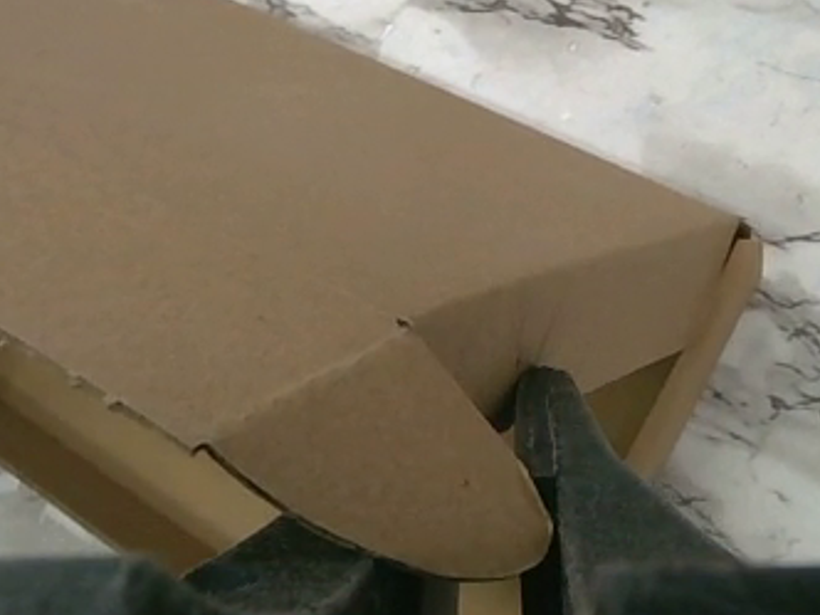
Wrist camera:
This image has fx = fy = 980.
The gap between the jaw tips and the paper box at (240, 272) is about 4.9 cm.
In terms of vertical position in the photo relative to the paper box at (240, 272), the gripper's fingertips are further down.
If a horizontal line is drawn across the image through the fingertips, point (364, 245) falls above it.
